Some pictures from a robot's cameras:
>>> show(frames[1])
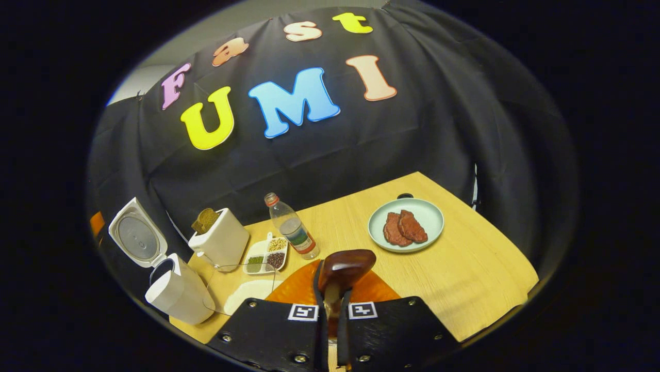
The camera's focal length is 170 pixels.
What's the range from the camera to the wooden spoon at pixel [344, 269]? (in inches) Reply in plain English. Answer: I'd estimate 3.1 in.
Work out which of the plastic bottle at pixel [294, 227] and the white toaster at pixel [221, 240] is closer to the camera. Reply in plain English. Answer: Going with the plastic bottle.
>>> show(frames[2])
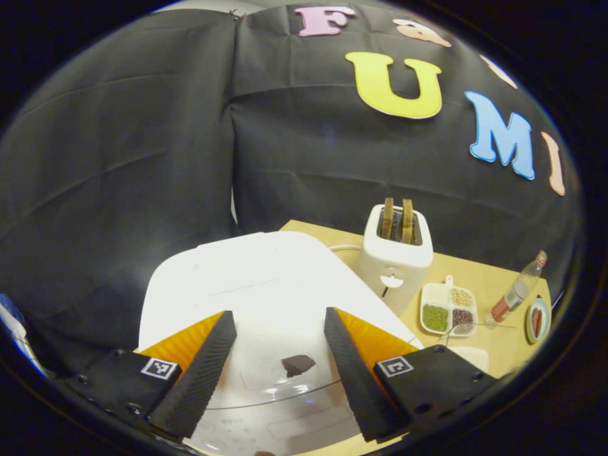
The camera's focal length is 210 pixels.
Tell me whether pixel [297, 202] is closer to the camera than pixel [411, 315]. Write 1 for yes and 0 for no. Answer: 0
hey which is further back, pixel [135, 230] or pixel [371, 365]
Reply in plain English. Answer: I think pixel [135, 230].
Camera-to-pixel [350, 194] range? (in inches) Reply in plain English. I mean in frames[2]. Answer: The camera is 27.9 in from pixel [350, 194].
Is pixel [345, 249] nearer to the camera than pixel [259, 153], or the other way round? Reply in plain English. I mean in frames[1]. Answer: Closer: pixel [345, 249]
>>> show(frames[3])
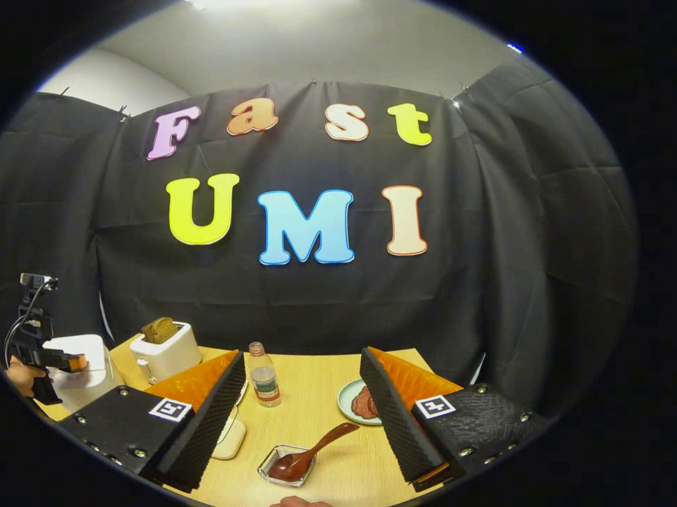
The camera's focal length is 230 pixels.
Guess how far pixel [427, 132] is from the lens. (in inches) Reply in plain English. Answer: Around 33.4 in.
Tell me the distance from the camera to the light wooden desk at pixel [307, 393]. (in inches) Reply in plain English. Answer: Around 19.4 in.
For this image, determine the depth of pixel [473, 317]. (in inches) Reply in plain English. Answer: Depth: 30.7 in.
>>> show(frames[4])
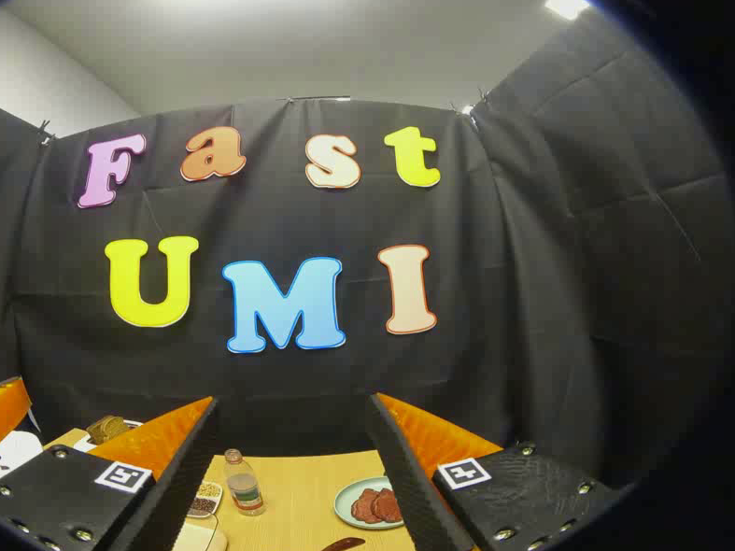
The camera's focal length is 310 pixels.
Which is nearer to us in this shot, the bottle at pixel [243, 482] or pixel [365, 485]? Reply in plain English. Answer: The bottle at pixel [243, 482], I think.
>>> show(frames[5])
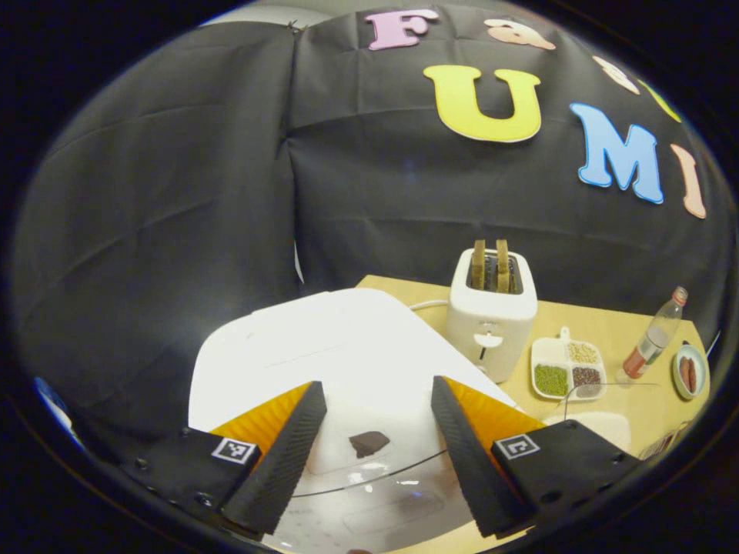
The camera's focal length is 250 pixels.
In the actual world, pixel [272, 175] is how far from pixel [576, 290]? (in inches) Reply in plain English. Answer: It's about 43.0 in.
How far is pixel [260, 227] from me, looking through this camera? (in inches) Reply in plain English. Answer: Roughly 28.4 in from the viewpoint.
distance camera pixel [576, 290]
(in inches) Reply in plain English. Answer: Its depth is about 23.2 in.
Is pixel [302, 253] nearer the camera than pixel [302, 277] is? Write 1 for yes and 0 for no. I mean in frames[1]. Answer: 0
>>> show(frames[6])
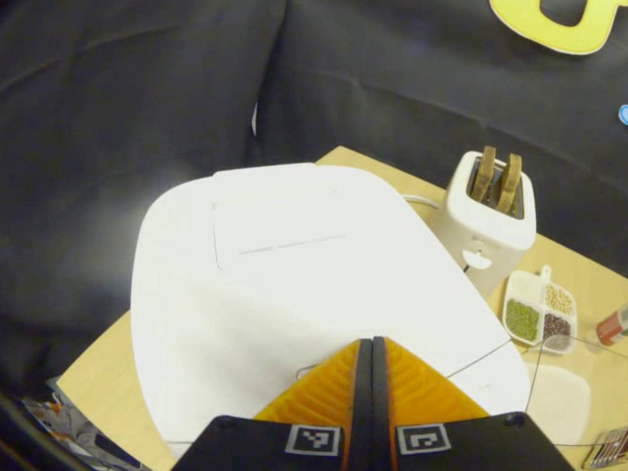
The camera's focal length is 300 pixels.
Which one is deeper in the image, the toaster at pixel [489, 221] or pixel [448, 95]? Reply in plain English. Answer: The farther one is pixel [448, 95].
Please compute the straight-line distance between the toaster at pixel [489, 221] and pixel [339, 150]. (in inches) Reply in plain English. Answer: About 21.8 in.
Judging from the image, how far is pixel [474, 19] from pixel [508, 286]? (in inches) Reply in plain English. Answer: Looks like 26.6 in.
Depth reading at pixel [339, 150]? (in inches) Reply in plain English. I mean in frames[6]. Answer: Its depth is about 31.5 in.
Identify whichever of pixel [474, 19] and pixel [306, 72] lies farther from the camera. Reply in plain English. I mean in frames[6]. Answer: pixel [306, 72]
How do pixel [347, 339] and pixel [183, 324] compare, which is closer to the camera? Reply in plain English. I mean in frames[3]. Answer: Going with pixel [183, 324].
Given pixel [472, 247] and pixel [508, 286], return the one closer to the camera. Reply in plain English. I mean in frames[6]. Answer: Pixel [472, 247], it seems.
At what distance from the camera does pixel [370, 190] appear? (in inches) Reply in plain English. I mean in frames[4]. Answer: 37.6 in, roughly.
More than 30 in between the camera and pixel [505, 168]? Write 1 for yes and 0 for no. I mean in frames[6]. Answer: 0
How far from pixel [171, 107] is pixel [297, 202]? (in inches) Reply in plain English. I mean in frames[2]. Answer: That's roughly 25.7 in.
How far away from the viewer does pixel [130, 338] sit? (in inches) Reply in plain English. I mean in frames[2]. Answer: Somewhere near 18.4 in.
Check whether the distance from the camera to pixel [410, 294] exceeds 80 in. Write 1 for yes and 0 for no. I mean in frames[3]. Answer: 0
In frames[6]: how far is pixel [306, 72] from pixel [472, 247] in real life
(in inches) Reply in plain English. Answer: They're about 28.2 in apart.
